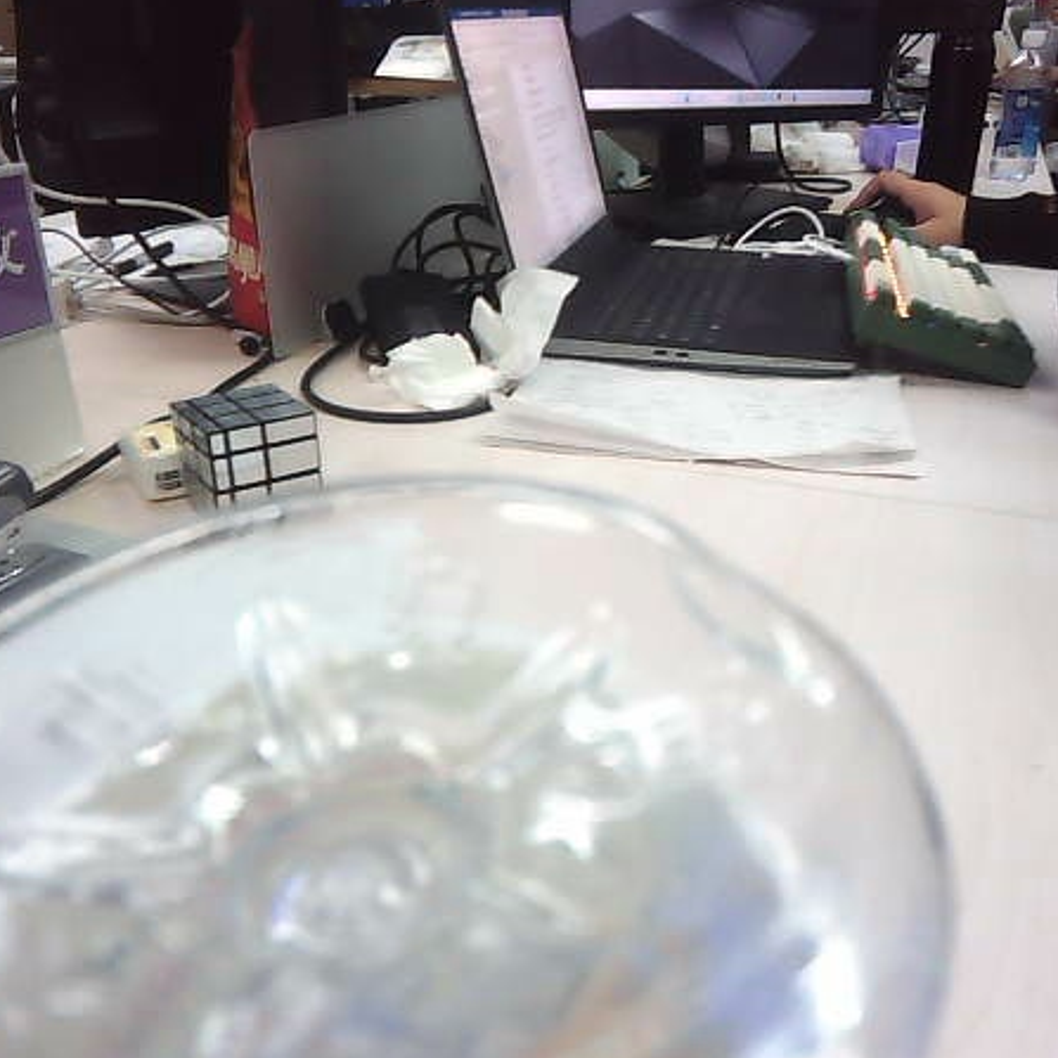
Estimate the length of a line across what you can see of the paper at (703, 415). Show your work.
True size ≈ 26.7 cm
Edge pixels: (494, 405), (910, 426)
Size in the image = sqrt((910 - 494)^2 + (426 - 405)^2) = 417 px
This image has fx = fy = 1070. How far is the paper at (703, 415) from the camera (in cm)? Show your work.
Depth = focal length * true size / size in the image = 1070 * 26.7 / 417 = 68.5 cm
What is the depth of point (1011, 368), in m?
0.749
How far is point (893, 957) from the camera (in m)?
0.297
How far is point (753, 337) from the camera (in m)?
0.801
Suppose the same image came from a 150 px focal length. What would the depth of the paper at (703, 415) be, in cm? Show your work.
Depth = focal length * true size / size in the image = 150 * 26.7 / 417 = 9.6 cm
